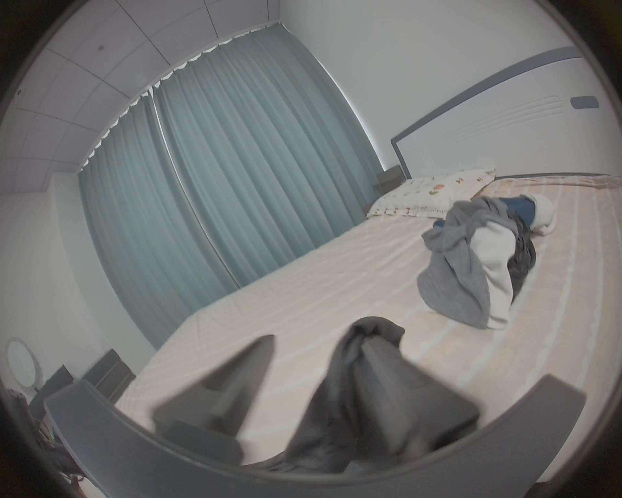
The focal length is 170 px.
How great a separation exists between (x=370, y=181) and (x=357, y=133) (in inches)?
18.60

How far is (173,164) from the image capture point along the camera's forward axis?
3.914 ft

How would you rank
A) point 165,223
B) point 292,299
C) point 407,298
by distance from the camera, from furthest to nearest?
point 165,223 → point 292,299 → point 407,298

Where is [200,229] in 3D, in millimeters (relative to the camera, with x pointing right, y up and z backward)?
(-989, 174, -1341)

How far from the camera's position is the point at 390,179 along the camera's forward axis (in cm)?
126.4

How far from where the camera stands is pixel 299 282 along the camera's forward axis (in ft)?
2.345

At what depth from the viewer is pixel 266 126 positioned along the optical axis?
1.245 meters

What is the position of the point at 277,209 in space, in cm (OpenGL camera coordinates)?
(-27.5, 33.6, -139.8)

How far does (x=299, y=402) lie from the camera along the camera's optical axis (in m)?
0.217

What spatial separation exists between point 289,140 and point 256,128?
31.7cm

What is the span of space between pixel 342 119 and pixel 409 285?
1606 millimetres

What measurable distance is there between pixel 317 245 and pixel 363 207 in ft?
1.890

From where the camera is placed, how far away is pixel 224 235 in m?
1.384

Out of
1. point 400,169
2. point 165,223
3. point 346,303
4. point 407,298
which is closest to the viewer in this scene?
point 407,298

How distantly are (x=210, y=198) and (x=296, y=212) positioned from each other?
30.74 inches

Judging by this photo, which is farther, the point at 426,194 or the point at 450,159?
the point at 450,159

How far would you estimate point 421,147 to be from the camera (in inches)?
33.34

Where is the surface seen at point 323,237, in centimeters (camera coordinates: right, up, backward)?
(11.9, 10.3, -148.7)

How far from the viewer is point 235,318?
2.227 feet

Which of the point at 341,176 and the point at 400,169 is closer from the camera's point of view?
the point at 400,169

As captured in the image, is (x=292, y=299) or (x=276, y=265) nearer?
(x=292, y=299)

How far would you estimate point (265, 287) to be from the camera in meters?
0.880

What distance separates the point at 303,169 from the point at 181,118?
1346 mm
